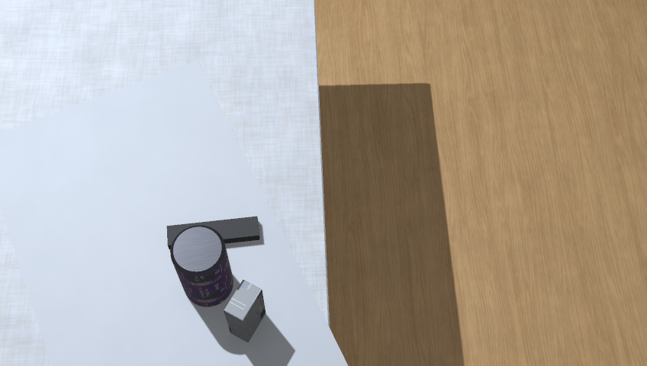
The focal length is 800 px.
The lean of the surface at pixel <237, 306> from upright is 90 degrees.
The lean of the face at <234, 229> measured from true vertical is 90 degrees.
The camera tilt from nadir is 27 degrees.
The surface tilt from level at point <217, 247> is 0 degrees.
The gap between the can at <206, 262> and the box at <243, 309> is 3 centimeters.
